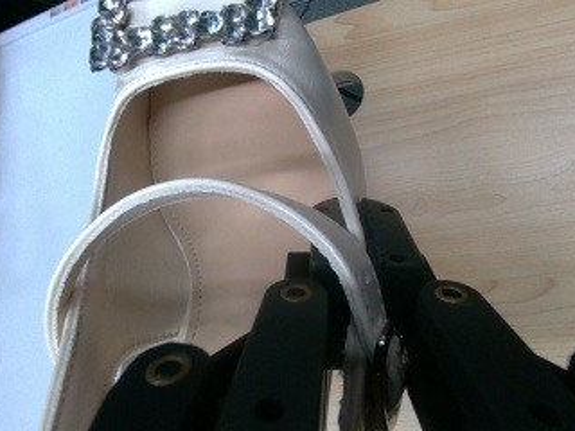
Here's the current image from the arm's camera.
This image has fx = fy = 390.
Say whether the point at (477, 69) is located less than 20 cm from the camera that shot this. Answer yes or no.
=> no
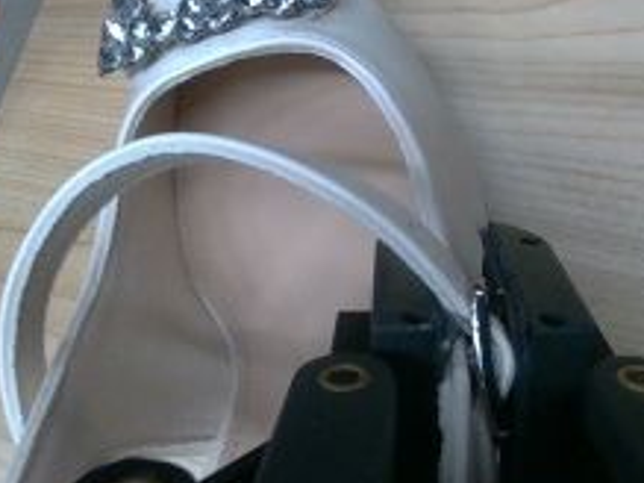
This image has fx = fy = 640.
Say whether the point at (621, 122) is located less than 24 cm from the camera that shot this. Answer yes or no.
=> yes
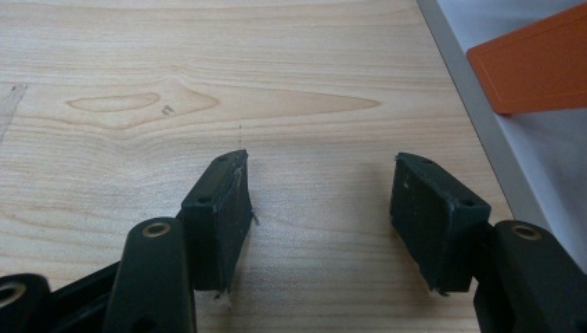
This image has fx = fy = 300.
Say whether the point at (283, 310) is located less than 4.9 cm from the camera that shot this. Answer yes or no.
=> no
